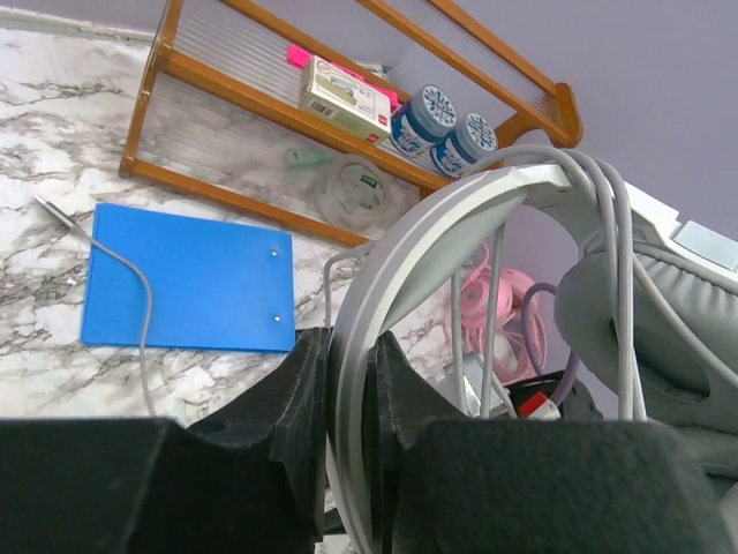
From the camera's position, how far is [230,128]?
0.64 metres

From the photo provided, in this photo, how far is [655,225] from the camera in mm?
166

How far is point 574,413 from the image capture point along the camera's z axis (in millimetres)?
337

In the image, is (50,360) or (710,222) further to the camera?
(710,222)

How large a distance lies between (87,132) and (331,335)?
1.738 ft

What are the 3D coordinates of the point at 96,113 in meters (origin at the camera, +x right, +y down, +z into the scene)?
(-0.327, -0.200, 0.529)

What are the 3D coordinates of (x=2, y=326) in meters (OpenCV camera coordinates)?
(-0.338, 0.040, 0.408)

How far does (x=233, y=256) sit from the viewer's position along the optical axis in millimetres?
555

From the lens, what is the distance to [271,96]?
1.613ft

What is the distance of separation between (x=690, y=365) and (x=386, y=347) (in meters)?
0.14

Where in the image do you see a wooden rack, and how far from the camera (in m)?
(231,81), 0.463 m

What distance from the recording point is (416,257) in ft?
0.43

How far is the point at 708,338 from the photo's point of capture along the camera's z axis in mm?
165

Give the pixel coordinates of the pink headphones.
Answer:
(480,306)

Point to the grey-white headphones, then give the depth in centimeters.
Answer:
[438,231], 13.3 centimeters

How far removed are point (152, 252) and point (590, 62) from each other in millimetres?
679

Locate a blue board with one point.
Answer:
(185, 277)

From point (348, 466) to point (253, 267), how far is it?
0.47 m

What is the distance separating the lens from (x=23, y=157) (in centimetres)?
46.6

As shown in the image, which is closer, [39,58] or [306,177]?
[39,58]

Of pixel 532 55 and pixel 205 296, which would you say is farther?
pixel 532 55
